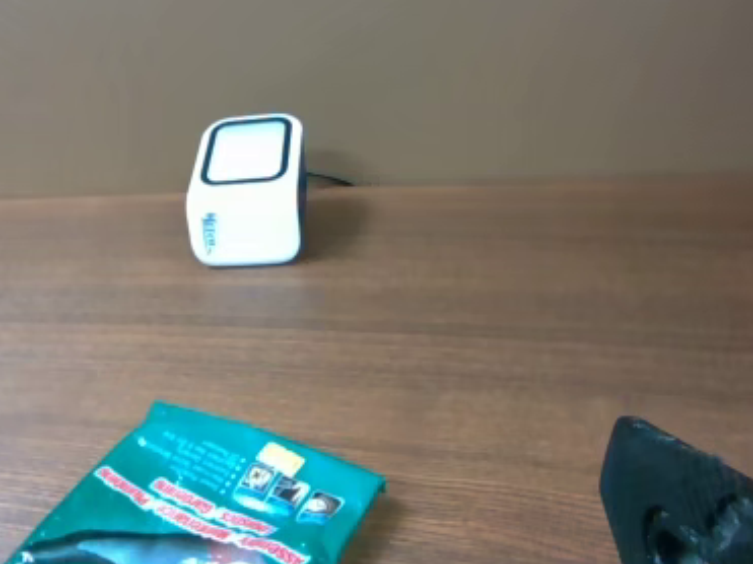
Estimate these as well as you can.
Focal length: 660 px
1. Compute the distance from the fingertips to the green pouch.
9.2 inches away.
